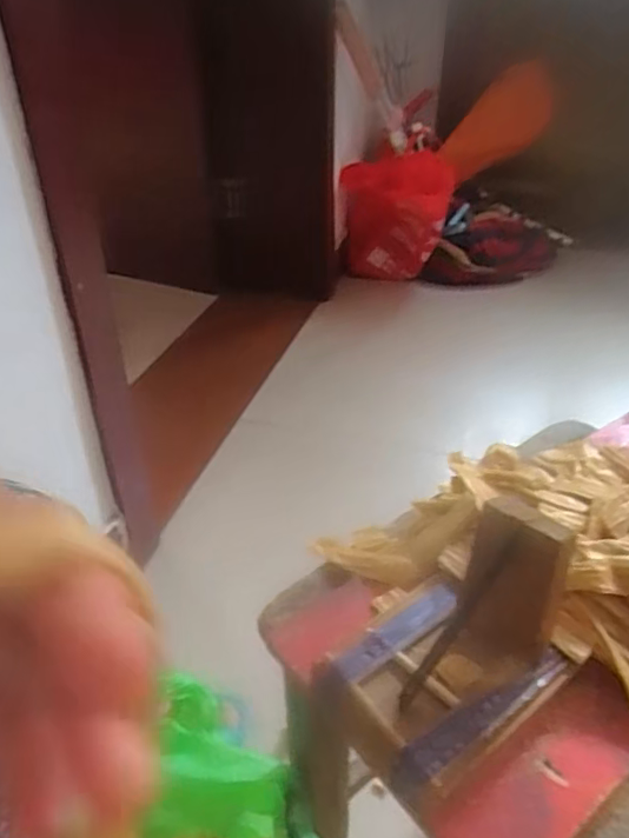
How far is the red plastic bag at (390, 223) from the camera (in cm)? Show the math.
Edge pixels: (398, 154), (398, 281)
Actual size ≈ 36.2 cm
Size in pixels = 281 − 154 = 127 px
Focal length ≈ 660 px
Distance = focal length × actual size ÷ size in pixels = 660 × 36.2 ÷ 127 = 188.1 cm
